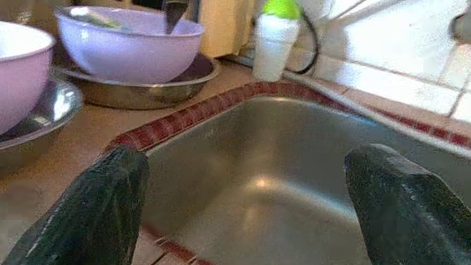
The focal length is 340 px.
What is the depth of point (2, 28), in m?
0.252
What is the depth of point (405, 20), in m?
0.436
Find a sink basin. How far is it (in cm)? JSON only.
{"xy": [248, 191], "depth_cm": 45.8}
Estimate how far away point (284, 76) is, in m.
0.466
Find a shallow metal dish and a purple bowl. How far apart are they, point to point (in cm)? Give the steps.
Shallow metal dish: at (11, 151), depth ≈ 17.1 cm
Purple bowl: at (145, 55), depth ≈ 29.9 cm
Offset in the image plane ≈ 8.8 cm
Depth offset = 29.9 - 17.1 = 12.8 cm
Straight-line distance = sqrt(offset in the image plane^2 + depth offset^2) = sqrt(8.8^2 + 12.8^2) = 15.5 cm
